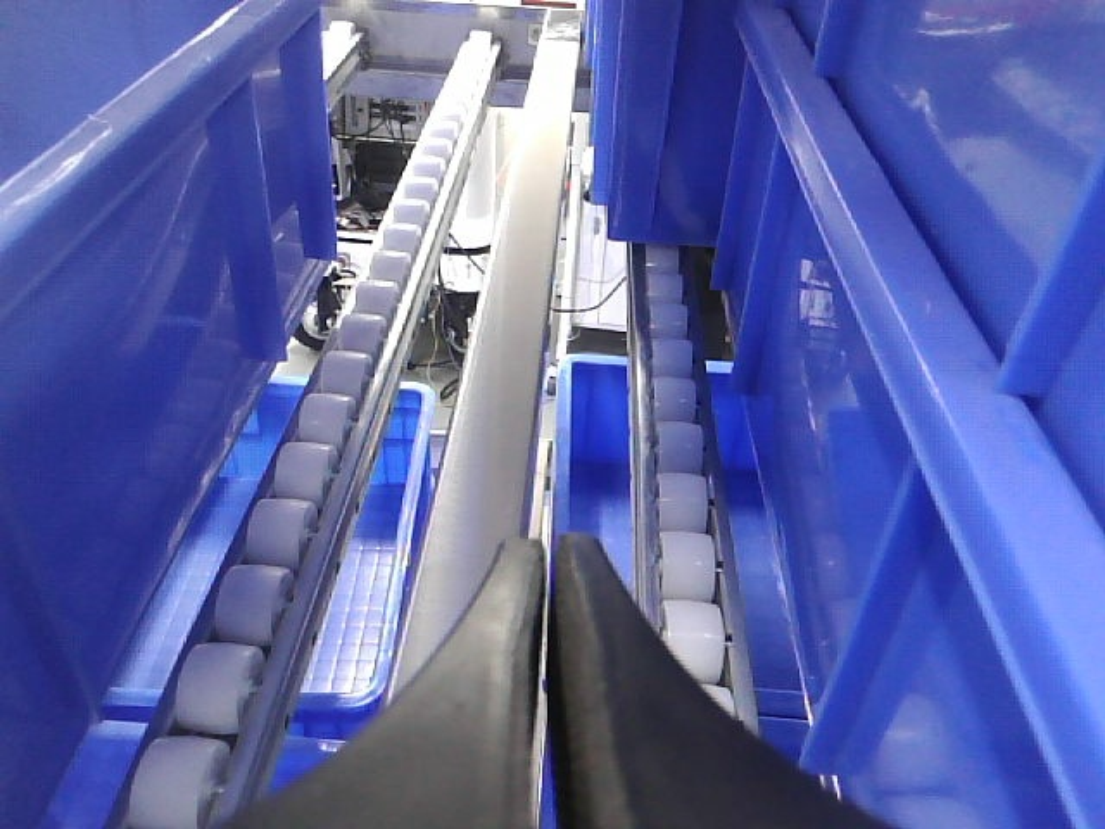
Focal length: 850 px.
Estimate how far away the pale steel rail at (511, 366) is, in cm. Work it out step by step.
Actual span ≈ 3.8 cm
Edges: (467, 357), (543, 374)
Apparent span = √((543 - 467)² + (374 - 357)²) = 78 px
Depth = focal length · actual span / apparent span = 850 · 3.8 / 78 = 41.4 cm
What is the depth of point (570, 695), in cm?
8.3
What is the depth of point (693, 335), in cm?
48.8
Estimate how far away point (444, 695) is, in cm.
7.5
